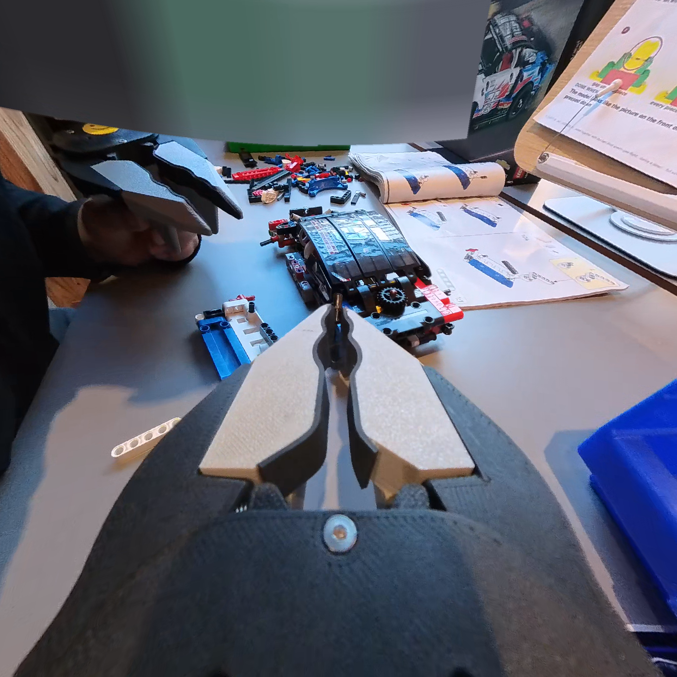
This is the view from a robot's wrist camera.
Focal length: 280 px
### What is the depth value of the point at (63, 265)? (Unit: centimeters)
29.5 centimeters

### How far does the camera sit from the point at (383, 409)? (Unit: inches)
3.1 inches

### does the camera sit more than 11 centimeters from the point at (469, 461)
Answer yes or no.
no

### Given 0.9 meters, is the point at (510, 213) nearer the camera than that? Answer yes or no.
yes

